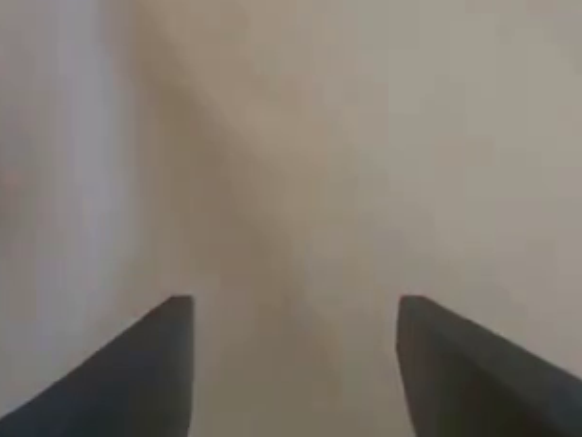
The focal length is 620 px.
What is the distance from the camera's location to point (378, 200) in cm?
15.5

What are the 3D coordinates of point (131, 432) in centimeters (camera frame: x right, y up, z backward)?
(-1.7, -2.2, -6.4)

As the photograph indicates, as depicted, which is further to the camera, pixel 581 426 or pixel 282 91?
pixel 282 91

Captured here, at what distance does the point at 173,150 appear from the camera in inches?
6.08

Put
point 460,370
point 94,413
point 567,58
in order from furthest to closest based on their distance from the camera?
point 567,58 → point 460,370 → point 94,413

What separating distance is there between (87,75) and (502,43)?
0.110 metres

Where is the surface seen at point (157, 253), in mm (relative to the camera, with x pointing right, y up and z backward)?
(-32, -8, -148)

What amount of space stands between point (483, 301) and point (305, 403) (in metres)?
0.049

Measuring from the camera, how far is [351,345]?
146 mm

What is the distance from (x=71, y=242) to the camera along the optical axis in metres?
0.147

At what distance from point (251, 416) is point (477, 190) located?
0.254ft

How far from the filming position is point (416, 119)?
0.528ft

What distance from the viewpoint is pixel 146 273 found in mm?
147

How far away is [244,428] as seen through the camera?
0.459ft

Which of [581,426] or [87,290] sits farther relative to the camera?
[87,290]

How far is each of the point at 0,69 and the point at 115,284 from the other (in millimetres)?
65

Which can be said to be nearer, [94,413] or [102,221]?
[94,413]

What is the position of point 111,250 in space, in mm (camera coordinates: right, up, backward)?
(-43, -8, -147)

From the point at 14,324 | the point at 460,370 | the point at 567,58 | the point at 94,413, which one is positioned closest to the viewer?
the point at 94,413

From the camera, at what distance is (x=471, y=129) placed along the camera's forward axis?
0.529 feet

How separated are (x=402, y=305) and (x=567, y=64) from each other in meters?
0.098

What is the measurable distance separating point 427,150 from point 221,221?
55 millimetres

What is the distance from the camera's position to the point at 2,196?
148mm
